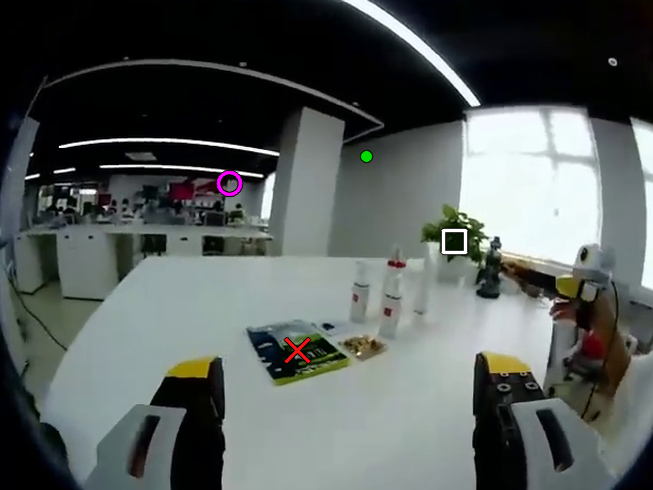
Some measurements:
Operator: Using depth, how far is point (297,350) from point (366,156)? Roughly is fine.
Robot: About 3.69 m
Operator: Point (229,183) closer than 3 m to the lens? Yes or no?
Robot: No
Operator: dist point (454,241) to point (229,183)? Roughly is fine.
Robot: About 4.88 m
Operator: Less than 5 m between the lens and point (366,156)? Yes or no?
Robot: Yes
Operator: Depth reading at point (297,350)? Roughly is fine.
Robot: About 0.33 m
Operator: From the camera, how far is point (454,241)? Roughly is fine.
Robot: About 0.95 m
